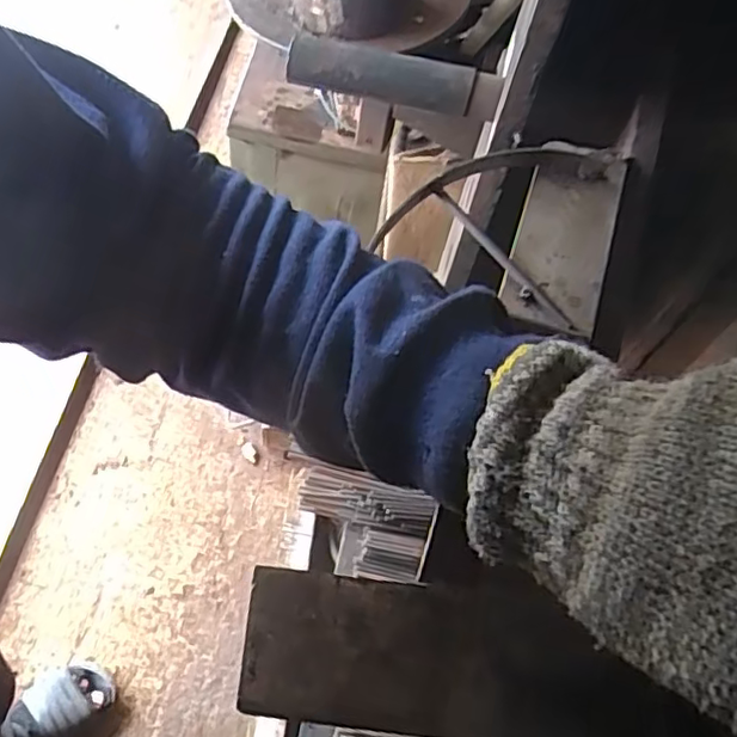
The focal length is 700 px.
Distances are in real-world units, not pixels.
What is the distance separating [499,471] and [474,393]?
0.088 ft

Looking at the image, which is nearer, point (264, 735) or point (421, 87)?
point (421, 87)

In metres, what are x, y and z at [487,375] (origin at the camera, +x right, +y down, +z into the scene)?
(0.034, 0.002, 0.215)

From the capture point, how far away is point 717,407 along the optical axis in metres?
0.178

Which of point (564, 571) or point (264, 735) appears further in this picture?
point (264, 735)

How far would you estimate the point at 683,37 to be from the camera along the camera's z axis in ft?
1.801

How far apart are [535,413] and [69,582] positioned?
118.9 centimetres

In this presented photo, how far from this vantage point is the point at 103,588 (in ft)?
3.870

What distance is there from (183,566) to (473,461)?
1.122m

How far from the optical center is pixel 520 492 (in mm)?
194

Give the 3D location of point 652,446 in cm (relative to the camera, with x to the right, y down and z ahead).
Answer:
(6.7, 1.9, 17.8)

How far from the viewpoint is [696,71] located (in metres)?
0.560

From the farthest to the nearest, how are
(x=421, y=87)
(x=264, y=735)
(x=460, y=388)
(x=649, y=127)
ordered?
1. (x=264, y=735)
2. (x=421, y=87)
3. (x=649, y=127)
4. (x=460, y=388)

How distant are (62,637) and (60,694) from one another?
0.103 metres

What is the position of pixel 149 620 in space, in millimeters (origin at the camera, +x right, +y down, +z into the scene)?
(-380, 436, 1164)

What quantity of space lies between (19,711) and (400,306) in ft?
3.612

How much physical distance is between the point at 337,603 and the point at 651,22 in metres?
0.526

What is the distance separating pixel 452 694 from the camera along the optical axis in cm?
24.6

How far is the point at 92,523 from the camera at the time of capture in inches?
48.62

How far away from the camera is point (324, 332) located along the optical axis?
0.783ft

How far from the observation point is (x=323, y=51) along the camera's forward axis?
0.507 meters

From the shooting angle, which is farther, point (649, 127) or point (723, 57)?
point (723, 57)

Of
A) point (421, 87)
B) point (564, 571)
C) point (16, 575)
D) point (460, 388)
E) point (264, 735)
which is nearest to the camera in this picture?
point (564, 571)
